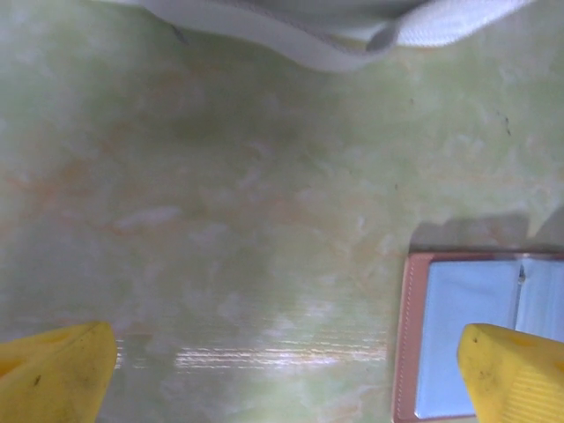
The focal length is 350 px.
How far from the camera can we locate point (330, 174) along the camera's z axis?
0.186m

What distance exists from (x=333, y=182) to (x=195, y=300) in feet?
0.313

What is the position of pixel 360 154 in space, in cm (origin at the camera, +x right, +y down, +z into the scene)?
(4.3, -3.1, 18.8)

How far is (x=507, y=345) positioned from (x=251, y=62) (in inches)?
6.13

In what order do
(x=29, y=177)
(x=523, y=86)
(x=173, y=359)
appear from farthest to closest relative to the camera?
(x=523, y=86) → (x=173, y=359) → (x=29, y=177)

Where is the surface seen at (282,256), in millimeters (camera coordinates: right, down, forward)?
(0, 24, 186)

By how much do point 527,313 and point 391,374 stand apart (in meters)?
0.090

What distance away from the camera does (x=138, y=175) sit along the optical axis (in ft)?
0.549

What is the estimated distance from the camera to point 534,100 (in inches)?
8.11

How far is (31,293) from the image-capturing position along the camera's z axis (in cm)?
16.3

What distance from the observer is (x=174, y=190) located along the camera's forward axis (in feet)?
0.562

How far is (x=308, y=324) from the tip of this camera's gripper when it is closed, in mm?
105

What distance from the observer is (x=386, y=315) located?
20.2cm

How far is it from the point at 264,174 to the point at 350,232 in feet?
0.188

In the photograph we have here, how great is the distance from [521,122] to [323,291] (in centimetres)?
15.6

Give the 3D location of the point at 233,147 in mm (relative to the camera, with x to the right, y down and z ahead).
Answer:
(-24, -32, 175)

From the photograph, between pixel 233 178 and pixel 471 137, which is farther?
pixel 471 137

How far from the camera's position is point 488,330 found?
0.275 feet

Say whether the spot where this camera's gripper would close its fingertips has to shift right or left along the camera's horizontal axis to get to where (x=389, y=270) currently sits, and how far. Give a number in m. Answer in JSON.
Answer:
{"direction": "right", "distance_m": 0.061}

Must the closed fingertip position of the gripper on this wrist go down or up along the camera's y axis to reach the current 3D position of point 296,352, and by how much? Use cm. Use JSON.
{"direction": "down", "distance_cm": 5.0}

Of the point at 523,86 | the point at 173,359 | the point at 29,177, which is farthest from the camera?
the point at 523,86

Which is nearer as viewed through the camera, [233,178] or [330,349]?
[233,178]

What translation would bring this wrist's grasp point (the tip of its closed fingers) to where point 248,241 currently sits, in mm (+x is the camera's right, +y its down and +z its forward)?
(-19, -14, 86)

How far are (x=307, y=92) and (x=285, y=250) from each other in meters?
0.084

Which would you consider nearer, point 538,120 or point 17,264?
point 17,264

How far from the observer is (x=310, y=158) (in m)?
0.183

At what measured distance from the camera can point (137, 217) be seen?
169 millimetres
